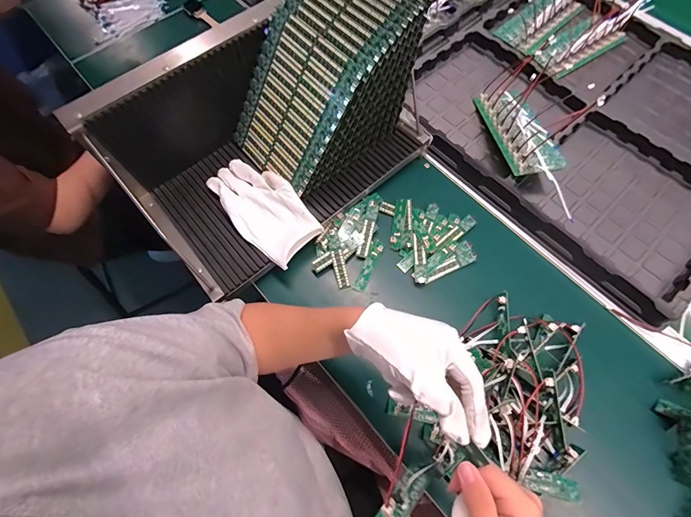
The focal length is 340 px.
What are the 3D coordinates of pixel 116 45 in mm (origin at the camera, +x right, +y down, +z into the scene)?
(-442, -410, 659)

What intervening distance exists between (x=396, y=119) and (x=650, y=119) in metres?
0.478

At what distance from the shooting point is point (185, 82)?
17.11 inches

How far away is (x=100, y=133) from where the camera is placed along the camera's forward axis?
1.351ft

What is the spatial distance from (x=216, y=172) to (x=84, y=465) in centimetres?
42.4

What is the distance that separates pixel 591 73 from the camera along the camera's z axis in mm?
649

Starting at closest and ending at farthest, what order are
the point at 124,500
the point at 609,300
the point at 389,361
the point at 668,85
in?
the point at 124,500 → the point at 389,361 → the point at 609,300 → the point at 668,85

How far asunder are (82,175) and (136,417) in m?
0.485

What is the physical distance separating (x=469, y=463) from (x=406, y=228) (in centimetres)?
32.1

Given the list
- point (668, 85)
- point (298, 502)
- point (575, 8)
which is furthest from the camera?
point (575, 8)

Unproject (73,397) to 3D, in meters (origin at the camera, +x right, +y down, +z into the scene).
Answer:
(-0.144, 0.074, 0.181)

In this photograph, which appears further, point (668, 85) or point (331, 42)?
point (668, 85)

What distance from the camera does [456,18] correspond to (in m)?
0.669

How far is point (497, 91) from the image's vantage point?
58.5cm

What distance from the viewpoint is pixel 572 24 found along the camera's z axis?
2.305 ft

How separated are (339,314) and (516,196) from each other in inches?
13.92

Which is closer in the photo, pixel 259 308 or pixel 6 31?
pixel 259 308

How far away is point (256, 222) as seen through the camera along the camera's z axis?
483 millimetres

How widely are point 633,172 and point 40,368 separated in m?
0.771

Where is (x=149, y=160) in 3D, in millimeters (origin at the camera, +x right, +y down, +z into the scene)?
(-277, -139, 484)

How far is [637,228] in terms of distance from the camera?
51.9 cm

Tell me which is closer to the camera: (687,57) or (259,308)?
(259,308)

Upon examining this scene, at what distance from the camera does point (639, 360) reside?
1.513ft
